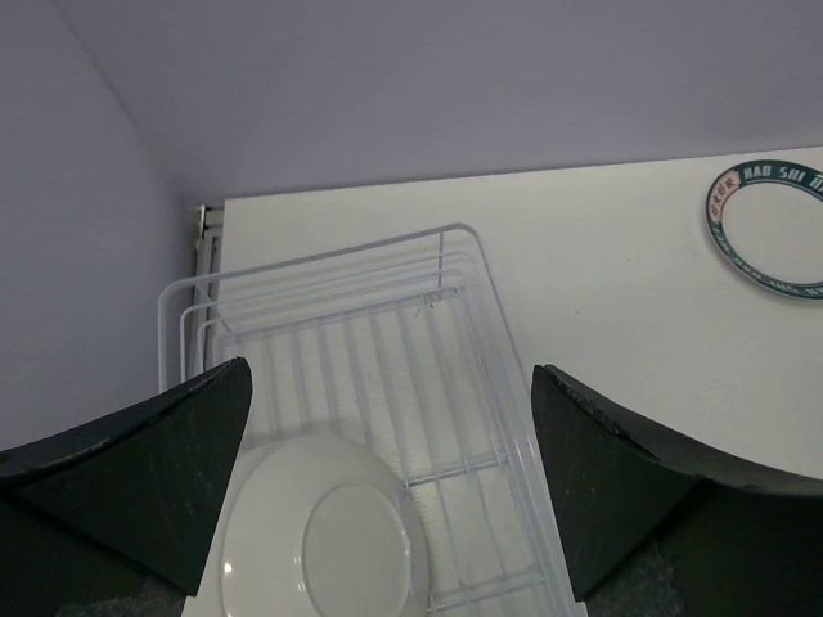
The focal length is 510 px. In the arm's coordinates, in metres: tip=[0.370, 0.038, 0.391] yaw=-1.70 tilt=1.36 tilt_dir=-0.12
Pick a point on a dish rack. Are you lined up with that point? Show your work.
Dish rack: at (376, 343)
Going straight down, the gripper lands at: (413, 505)
Error right in the picture ~ -0.046 m
Error up in the picture ~ 0.174 m
Picture right, in the arm's axes = (cos(yaw), sin(yaw)) = (cos(-1.70), sin(-1.70)) = (-0.129, -0.992)
Picture up, in the arm's axes = (-sin(yaw), cos(yaw)) = (0.992, -0.129)
Move = error right * picture right + error up * picture up = -0.046 * (-0.129, -0.992) + 0.174 * (0.992, -0.129) = (0.179, 0.023) m
Target = tip + move = (0.370, 0.038) + (0.179, 0.023) = (0.549, 0.061) m
Distance to move = sqrt(0.179**2 + 0.023**2) = 0.180 m
Lined up (within 0.02 m)? 0.180 >= 0.02, so no
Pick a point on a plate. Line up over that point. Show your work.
Plate: at (324, 540)
Going straight down, the gripper lands at: (413, 505)
Error right in the picture ~ -0.058 m
Error up in the picture ~ -0.035 m
Picture right, in the arm's axes = (cos(yaw), sin(yaw)) = (cos(-1.70), sin(-1.70)) = (-0.129, -0.992)
Picture up, in the arm's axes = (-sin(yaw), cos(yaw)) = (0.992, -0.129)
Move = error right * picture right + error up * picture up = -0.058 * (-0.129, -0.992) + (-0.035) * (0.992, -0.129) = (-0.027, 0.062) m
Target = tip + move = (0.370, 0.038) + (-0.027, 0.062) = (0.343, 0.100) m
Distance to move = sqrt((-0.027)**2 + 0.062**2) = 0.068 m
Lined up already (within 0.02 m)? 0.068 >= 0.02, so no
